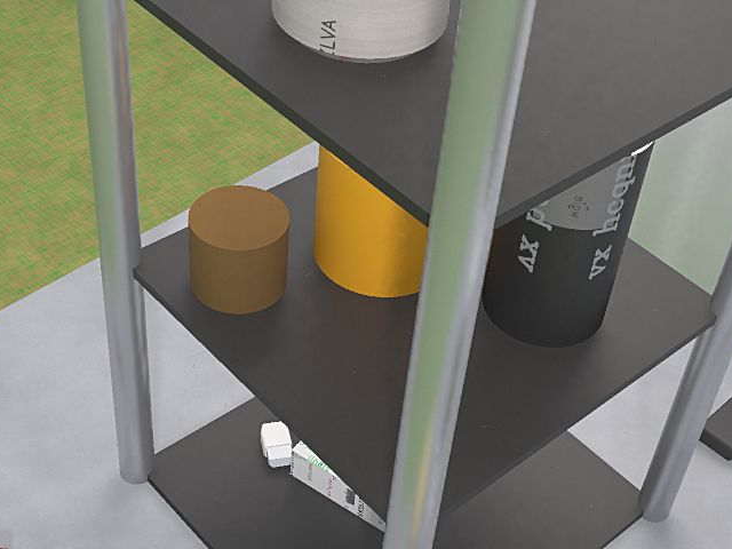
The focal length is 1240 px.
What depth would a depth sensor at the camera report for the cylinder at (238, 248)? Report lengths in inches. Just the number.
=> 23.3
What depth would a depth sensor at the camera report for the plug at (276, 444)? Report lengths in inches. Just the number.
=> 30.0
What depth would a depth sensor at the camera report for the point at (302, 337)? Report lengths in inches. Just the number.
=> 24.0
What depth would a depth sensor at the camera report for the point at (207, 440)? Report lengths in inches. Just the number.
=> 30.5
